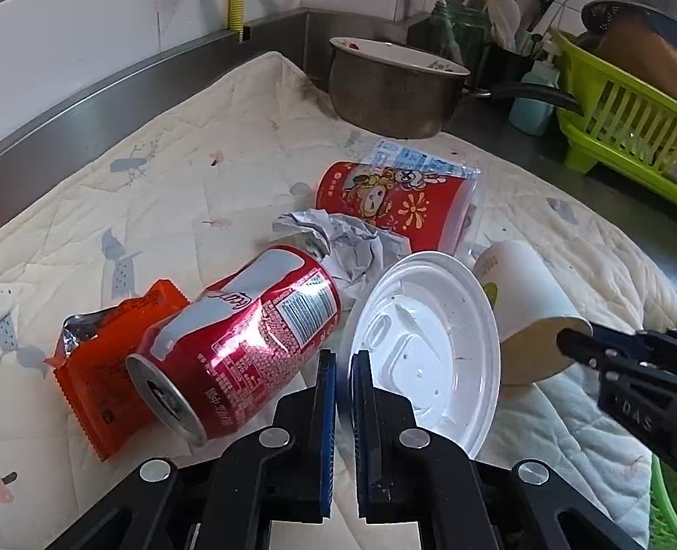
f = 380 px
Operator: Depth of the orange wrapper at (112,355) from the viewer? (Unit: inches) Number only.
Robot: 7.3
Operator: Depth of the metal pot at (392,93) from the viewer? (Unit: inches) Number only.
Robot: 16.0
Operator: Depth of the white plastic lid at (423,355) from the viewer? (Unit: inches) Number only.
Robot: 6.1
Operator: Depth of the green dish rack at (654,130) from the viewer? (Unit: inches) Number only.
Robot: 14.5
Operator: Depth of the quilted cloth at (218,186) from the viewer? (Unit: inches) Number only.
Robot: 13.8
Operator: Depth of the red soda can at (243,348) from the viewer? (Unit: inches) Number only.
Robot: 6.4
